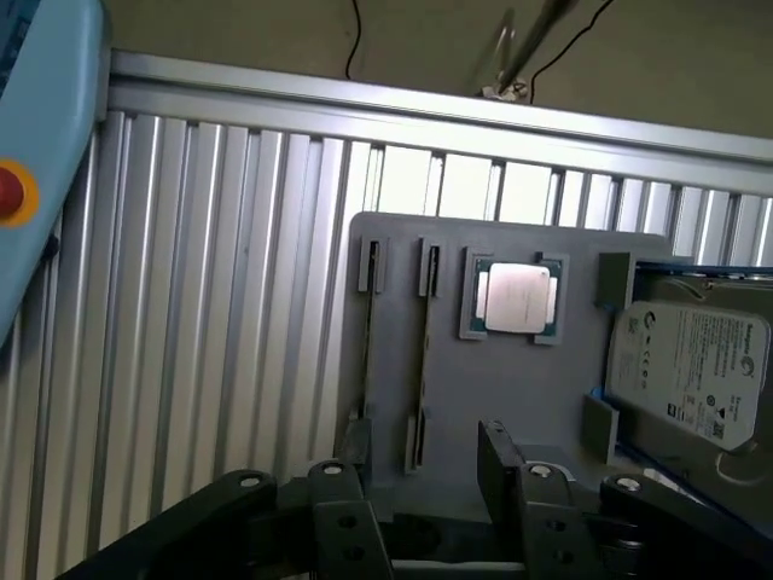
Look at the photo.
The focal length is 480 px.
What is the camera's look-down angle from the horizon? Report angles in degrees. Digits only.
87
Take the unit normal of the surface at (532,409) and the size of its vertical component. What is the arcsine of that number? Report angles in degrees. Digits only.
89
